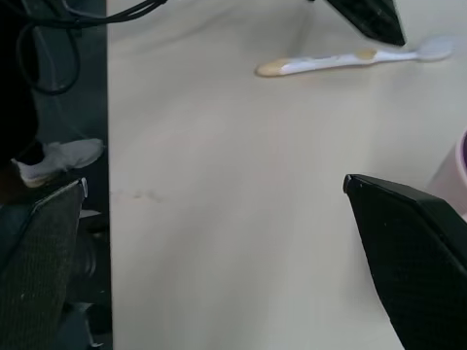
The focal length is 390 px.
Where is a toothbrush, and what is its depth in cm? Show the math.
Position in the image: (436, 49)
Opposite edges: (257, 74), (454, 46)
Apparent span = sqrt((454 - 257)^2 + (74 - 46)^2) = 199 px
Actual span: about 18.3 cm
Distance from the camera = focal length * actual span / apparent span = 390 * 18.3 / 199 = 35.9 cm
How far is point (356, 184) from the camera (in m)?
0.101
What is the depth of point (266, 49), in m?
0.374
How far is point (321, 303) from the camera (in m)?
0.231
